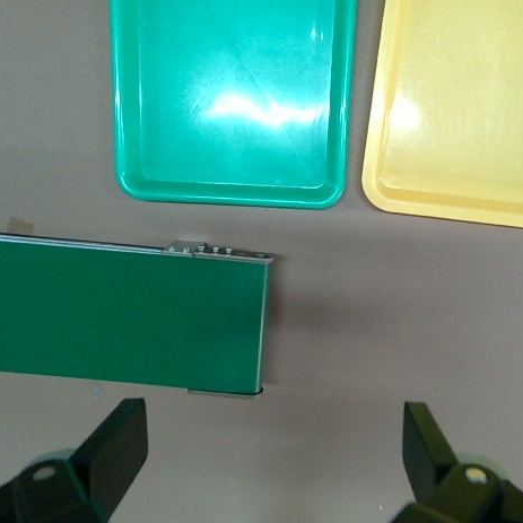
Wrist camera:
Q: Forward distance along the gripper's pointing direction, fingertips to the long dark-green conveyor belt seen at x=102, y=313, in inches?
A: About 12 in
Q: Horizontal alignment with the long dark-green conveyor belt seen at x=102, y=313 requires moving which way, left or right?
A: Left
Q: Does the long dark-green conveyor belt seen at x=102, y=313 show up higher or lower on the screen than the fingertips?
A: Higher
